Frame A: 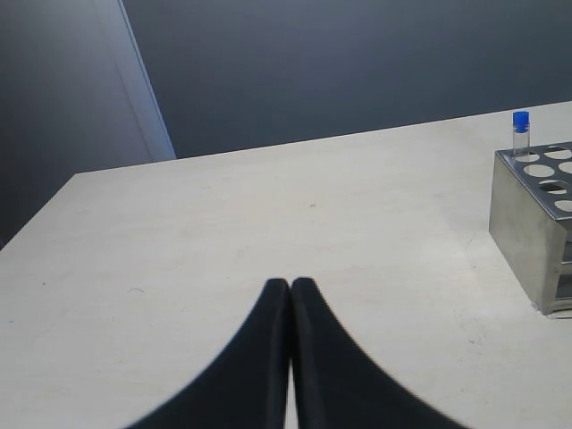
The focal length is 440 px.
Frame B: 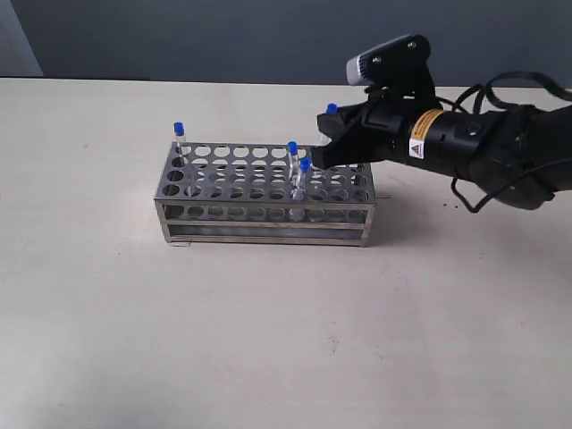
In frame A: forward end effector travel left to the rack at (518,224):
9.2 inches
